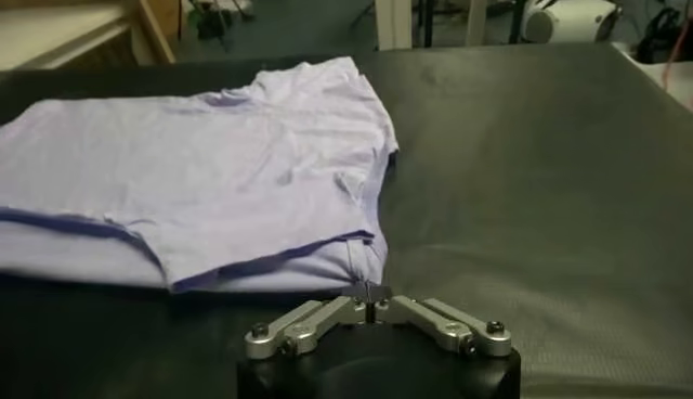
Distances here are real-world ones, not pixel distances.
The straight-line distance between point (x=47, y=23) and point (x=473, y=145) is 132.7 centimetres.
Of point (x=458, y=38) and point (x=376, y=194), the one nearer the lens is point (x=376, y=194).
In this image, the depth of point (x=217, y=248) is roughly 27.7 centimetres.
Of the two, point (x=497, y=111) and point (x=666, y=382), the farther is point (x=497, y=111).
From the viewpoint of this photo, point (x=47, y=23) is 105.5 centimetres away.
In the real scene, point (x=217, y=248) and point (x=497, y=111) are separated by 33.6 centimetres, point to point.
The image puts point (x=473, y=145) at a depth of 36.6 centimetres.
